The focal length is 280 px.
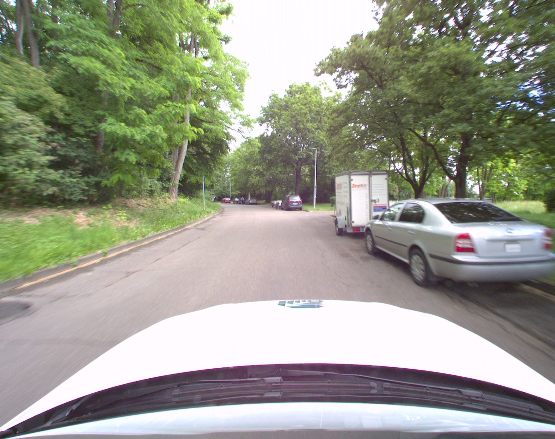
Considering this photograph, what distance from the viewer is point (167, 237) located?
10586 millimetres

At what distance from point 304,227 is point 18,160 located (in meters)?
9.58

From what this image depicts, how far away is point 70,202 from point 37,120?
3.18 metres

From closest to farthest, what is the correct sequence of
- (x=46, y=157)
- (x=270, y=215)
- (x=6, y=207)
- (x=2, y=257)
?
(x=2, y=257), (x=6, y=207), (x=46, y=157), (x=270, y=215)

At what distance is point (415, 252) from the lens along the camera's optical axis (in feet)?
15.4

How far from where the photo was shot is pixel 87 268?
6.53 meters

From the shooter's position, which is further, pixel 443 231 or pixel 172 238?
pixel 172 238

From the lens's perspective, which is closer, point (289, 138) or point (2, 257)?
point (2, 257)

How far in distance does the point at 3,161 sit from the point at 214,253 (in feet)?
17.3

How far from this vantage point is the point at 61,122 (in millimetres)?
9023

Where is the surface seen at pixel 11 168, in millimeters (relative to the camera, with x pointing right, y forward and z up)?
(-6215, 6920, 1211)

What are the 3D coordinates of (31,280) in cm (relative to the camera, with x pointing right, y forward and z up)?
(-437, 544, -105)

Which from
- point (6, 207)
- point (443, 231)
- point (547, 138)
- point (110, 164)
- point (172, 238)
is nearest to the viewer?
point (443, 231)

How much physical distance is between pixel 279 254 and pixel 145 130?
654 cm

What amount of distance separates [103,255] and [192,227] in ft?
21.0

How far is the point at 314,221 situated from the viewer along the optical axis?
1529 cm

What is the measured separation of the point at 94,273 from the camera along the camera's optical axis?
6.10m

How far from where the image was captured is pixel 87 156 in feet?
31.9

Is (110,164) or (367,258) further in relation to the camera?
(110,164)

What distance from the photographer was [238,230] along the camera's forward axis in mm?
12359

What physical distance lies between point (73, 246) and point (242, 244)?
165 inches

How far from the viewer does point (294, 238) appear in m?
9.73

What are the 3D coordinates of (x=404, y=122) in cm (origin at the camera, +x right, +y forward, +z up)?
(357, 728, 267)
